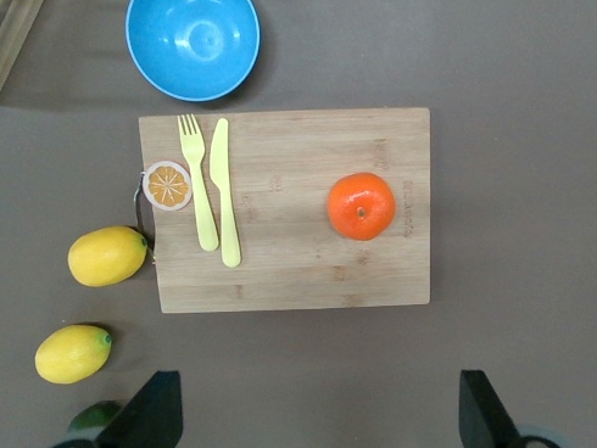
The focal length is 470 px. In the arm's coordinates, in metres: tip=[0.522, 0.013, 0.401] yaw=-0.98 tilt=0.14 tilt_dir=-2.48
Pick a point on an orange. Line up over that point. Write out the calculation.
Orange: pixel (362, 202)
Going straight down, the gripper lands at: (338, 185)
Gap right in the image: about 0.025 m
Gap up in the image: about -0.014 m
Image right, in the arm's axes = (cos(yaw), sin(yaw)) = (cos(-0.98), sin(-0.98)) = (0.557, -0.830)
Image up, in the arm's axes = (-sin(yaw), cos(yaw)) = (0.830, 0.557)
Move = gap right * image right + gap up * image up = 0.025 * (0.557, -0.830) + (-0.014) * (0.830, 0.557) = (0.002, -0.029) m
New position = tip + move = (0.522, 0.013) + (0.002, -0.029) = (0.524, -0.016) m
Distance to move = sqrt(0.002^2 + (-0.029)^2) = 0.029 m
Lined up before moving (within 0.02 m)? 0.029 >= 0.02, so no
